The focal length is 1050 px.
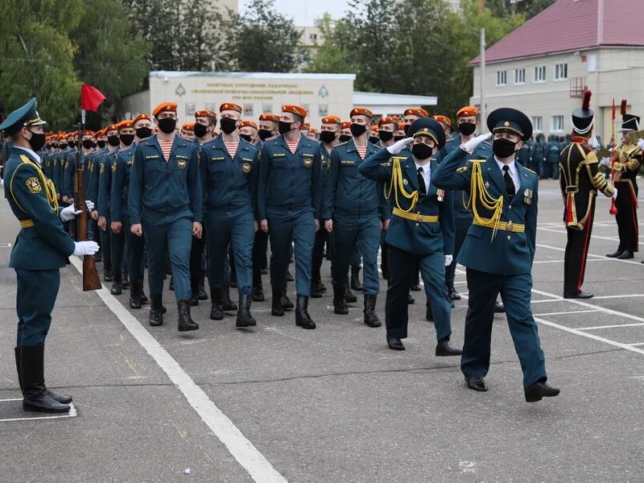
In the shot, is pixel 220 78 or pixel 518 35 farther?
pixel 518 35

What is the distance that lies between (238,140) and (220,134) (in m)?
0.20

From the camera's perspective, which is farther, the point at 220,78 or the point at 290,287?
the point at 220,78

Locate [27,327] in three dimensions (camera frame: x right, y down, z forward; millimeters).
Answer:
(-1930, 562, 6887)

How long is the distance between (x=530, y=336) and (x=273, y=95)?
3920 centimetres

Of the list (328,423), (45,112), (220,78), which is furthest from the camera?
(45,112)

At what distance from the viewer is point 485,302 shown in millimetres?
7348

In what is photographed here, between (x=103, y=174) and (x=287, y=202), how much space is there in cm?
293

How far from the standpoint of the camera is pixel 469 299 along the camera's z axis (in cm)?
741

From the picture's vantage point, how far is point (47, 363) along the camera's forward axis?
8.32 m

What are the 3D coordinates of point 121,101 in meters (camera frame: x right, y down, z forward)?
(-13.27, -9.32, 69.62)

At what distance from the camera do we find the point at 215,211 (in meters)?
10.4

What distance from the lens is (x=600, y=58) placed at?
5566cm

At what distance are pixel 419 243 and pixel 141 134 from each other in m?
3.41

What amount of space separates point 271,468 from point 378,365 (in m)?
2.70

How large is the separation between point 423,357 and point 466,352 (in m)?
1.19

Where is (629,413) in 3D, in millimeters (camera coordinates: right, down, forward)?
(1979, 1108, 6766)

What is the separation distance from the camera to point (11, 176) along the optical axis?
6.84 meters

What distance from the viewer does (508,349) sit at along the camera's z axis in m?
8.91

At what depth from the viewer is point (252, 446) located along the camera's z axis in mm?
6059

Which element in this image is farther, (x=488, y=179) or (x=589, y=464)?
(x=488, y=179)

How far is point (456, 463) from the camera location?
575cm

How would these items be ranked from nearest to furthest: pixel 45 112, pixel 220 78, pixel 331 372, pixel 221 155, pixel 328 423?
pixel 328 423 < pixel 331 372 < pixel 221 155 < pixel 220 78 < pixel 45 112
